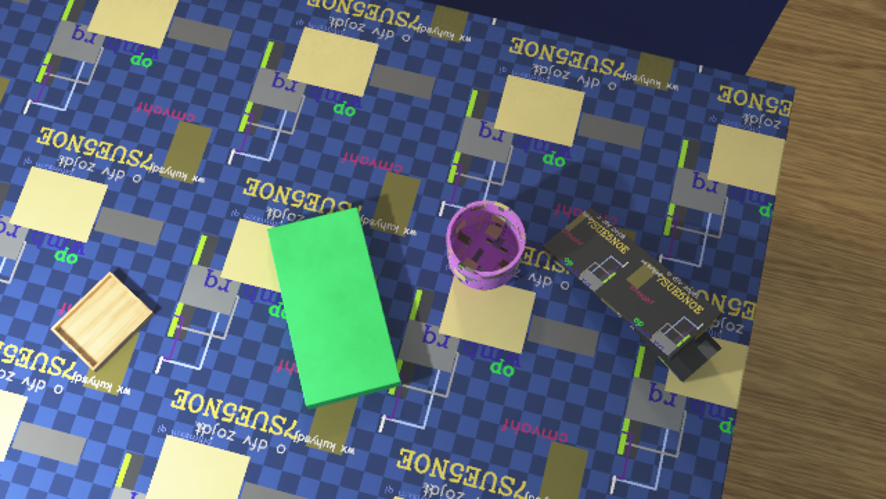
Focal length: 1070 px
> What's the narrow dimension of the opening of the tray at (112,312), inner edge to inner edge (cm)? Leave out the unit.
6.1
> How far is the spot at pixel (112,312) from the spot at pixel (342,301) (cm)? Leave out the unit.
24.7
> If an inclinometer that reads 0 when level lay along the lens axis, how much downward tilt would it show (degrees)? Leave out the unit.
72
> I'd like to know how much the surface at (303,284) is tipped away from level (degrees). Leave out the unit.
0
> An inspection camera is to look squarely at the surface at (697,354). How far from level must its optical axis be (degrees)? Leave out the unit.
90
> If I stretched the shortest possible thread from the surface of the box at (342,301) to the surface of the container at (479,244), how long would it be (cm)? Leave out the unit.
8.0
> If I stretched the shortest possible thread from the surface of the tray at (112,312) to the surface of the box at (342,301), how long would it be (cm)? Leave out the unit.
13.6
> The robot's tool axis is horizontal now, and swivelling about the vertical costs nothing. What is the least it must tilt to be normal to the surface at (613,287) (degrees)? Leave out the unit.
67
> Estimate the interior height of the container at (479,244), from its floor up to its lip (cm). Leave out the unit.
5.8
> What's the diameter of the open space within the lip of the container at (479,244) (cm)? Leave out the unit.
7.3
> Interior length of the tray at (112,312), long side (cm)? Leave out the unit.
7.9
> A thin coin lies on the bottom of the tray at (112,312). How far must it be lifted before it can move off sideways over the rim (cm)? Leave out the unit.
0.8
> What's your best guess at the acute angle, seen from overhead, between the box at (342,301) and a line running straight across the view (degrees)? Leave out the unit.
75
